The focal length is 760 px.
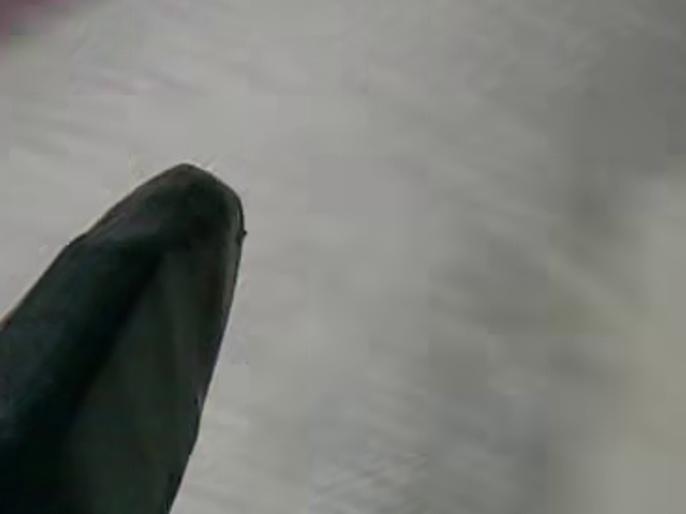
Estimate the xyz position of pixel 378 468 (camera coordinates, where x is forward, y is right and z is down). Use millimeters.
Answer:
(517, 25, 137)

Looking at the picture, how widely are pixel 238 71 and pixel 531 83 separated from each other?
0.37m

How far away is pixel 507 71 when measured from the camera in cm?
87.0

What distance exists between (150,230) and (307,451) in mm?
477

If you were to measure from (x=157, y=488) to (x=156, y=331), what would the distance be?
17mm

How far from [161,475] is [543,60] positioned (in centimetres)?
87.2

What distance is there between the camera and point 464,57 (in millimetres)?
907

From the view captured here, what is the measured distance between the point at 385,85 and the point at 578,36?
25.2 centimetres

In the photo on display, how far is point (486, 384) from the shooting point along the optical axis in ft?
1.80

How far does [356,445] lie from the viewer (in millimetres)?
534

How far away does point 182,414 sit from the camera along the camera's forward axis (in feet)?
0.28

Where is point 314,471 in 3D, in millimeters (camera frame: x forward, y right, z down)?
(524, -17, 140)

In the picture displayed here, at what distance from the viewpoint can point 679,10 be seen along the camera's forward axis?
2.978 feet

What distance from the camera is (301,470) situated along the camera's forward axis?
0.53 m

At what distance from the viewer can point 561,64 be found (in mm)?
866

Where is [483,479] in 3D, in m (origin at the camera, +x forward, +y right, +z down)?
(0.498, 0.091, 0.141)

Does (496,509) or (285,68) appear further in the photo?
(285,68)

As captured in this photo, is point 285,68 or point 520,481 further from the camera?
point 285,68

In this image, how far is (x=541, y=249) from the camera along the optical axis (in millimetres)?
640

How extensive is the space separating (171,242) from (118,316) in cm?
1.3
